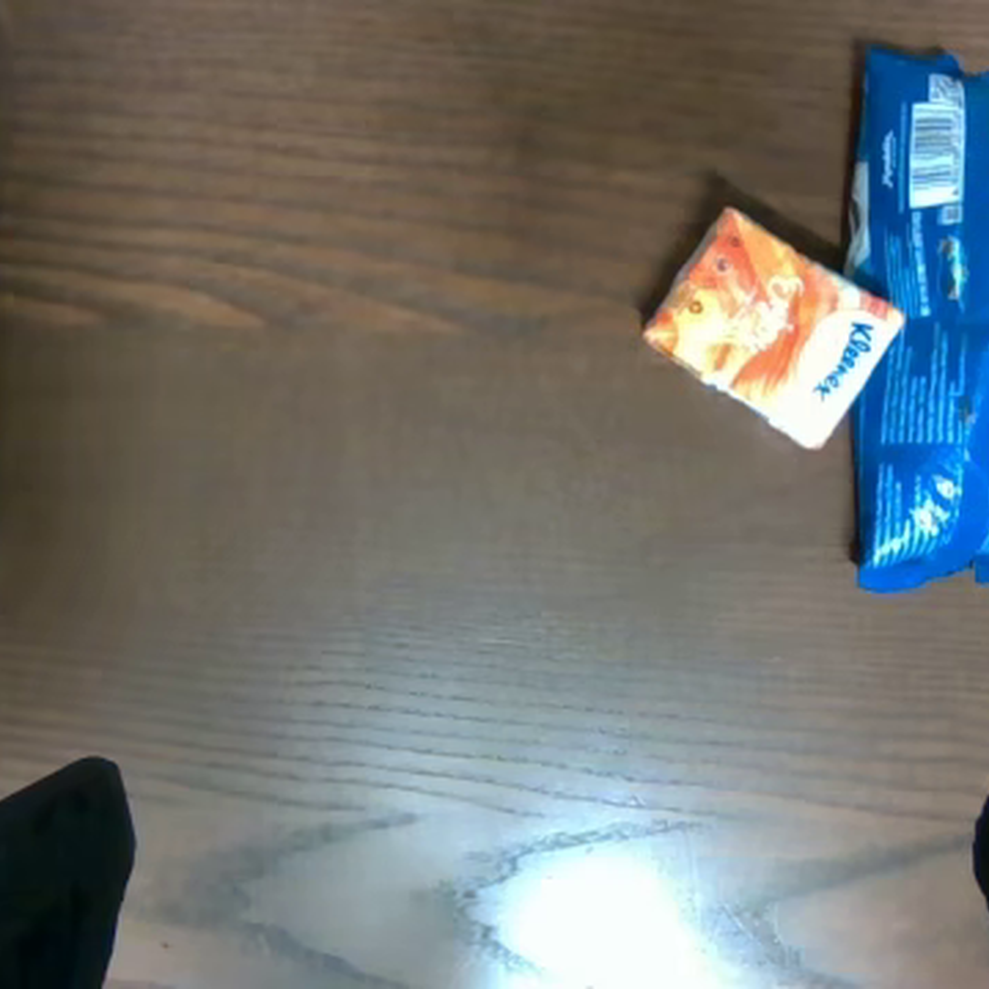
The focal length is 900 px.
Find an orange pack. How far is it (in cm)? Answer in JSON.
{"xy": [781, 333], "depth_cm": 29.8}
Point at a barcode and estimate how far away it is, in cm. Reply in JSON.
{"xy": [935, 127], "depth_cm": 29.6}
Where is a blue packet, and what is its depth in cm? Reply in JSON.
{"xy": [935, 413], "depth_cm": 29.7}
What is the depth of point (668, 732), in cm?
33.2
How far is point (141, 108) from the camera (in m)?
0.328
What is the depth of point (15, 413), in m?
0.332
